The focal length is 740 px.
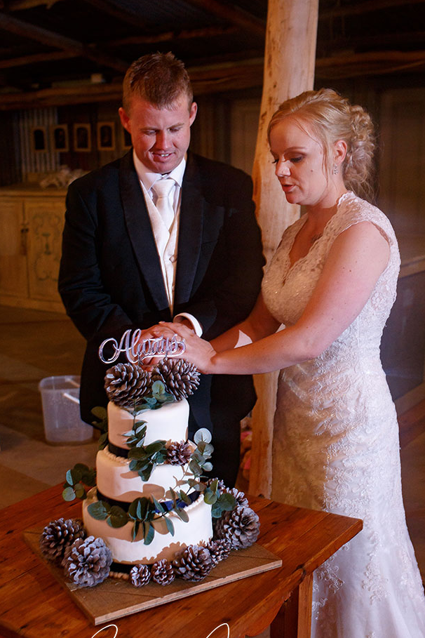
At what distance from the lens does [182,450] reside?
144 centimetres

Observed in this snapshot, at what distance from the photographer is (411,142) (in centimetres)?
728

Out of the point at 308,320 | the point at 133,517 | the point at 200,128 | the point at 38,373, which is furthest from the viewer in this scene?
the point at 200,128

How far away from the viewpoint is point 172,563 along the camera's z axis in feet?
4.68

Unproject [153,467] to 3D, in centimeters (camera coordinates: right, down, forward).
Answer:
(-11, 29, 143)

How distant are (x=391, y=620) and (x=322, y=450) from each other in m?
0.51

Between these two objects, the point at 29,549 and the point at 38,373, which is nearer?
the point at 29,549

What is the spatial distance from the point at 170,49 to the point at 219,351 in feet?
22.3

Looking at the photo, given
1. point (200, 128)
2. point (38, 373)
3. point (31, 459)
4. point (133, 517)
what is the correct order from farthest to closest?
point (200, 128), point (38, 373), point (31, 459), point (133, 517)

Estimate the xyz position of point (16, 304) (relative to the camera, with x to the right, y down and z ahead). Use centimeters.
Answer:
(-252, -19, 949)

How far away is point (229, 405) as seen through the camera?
2.45 meters

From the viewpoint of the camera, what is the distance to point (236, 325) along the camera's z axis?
2.30m

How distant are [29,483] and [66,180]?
5734 millimetres

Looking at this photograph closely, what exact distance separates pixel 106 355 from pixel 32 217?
7082 millimetres

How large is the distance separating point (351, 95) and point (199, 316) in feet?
19.3

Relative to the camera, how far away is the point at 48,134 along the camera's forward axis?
10087 mm

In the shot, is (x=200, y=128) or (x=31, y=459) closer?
(x=31, y=459)

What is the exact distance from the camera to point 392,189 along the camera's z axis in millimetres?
7444

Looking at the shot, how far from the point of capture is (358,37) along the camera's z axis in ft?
23.5

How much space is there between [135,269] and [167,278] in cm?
10

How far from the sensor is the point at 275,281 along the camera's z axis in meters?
2.22

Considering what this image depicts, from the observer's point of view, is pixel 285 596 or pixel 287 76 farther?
pixel 287 76

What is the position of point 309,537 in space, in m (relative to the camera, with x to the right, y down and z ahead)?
(0.22, 0.50, 1.67)
